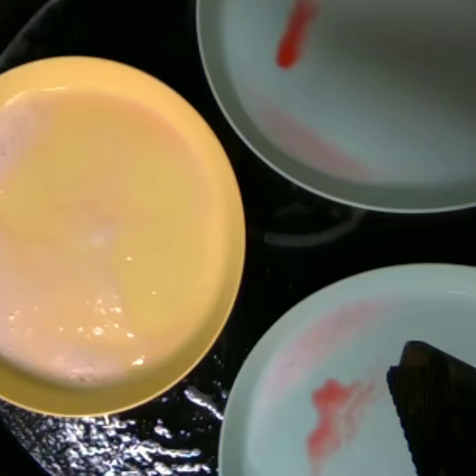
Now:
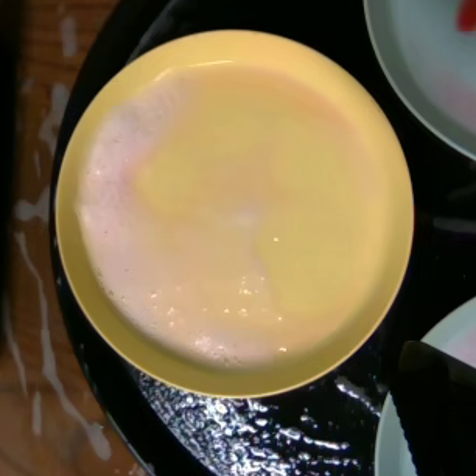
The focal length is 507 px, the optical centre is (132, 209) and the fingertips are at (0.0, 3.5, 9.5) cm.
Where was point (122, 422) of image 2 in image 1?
out of view
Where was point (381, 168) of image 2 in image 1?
[218, 190]
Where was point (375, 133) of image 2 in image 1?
[212, 157]
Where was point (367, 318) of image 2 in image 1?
[209, 329]
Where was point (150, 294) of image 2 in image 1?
[7, 317]
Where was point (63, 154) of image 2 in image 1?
out of view
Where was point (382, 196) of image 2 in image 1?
[219, 216]
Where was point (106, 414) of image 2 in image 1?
out of view
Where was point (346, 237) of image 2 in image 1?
[190, 254]
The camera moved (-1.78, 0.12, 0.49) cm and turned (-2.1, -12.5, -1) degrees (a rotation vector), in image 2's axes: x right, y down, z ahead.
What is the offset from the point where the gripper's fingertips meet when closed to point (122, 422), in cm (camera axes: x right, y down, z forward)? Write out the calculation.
Match in image 1: out of view, so can't triangulate
Depth ≈ 28.6 cm
Right of the camera = (x − centre x) × depth ÷ focal length = (122 − 132) × 28.6 ÷ 507 = -0.6 cm
Down from the camera = (y − centre y) × depth ÷ focal length = (422 − 209) × 28.6 ÷ 507 = 12.0 cm
Offset = (right, down, depth) − fingertips = (-0.6, 12.0, 28.6) − (0.0, 3.5, 9.5) = (-0.6, 8.5, 19.1) cm
Between the fingers? no
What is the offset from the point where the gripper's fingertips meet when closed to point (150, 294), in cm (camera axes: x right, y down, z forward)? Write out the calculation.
Match in image 1: (7, 317)
Lens distortion: small
Without the rotation = (7, 317) rotated by (2.1, 12.5, 1) degrees = (119, 294)
Disparity in x = 119 − 150 = -31 px
Pixels from centre = 119 − 132 = -13 px
Depth = (focal length × move right − pixels from centre × move ahead) ÷ disparity = (507 × (-1.78) − (-13) × 0.49) ÷ (-31) = (-902.46 − (-6.37)) ÷ (-31) = -896.09 ÷ (-31) = 28.9 cm
Right of the camera = (x − centre x) × depth ÷ focal length = (150 − 132) × 28.9 ÷ 507 = 1.0 cm
Down from the camera = (y − centre y) × depth ÷ focal length = (294 − 209) × 28.9 ÷ 507 = 4.8 cm
Offset = (right, down, depth) − fingertips = (1.0, 4.8, 28.9) − (0.0, 3.5, 9.5) = (1.0, 1.3, 19.4) cm
Between the fingers? no
